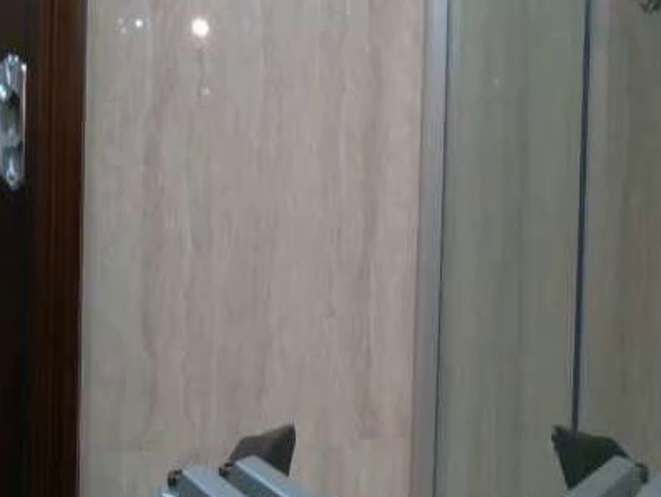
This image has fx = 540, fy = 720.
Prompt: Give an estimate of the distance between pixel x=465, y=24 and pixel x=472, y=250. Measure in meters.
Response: Close to 0.281 meters.

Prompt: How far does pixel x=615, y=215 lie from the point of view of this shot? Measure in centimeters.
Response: Maybe 48.3 centimeters.

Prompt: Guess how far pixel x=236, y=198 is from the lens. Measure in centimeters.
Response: Maybe 83.4 centimeters.

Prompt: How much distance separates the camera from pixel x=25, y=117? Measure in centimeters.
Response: About 86.6 centimeters.

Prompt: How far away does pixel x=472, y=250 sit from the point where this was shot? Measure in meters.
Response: Estimated at 0.801 meters.

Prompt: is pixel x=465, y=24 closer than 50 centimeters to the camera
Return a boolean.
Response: False

